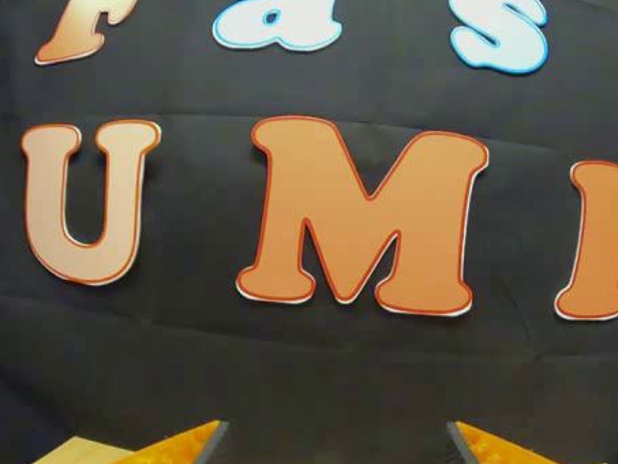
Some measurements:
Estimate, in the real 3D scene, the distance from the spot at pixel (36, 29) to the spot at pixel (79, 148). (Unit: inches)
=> 14in
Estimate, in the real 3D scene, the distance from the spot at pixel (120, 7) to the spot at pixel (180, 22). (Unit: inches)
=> 6in
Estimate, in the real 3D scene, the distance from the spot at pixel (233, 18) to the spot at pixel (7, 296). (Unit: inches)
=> 30in
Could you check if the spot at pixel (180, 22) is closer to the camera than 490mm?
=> No
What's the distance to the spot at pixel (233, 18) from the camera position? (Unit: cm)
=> 69cm
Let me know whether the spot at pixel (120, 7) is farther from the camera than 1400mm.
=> No
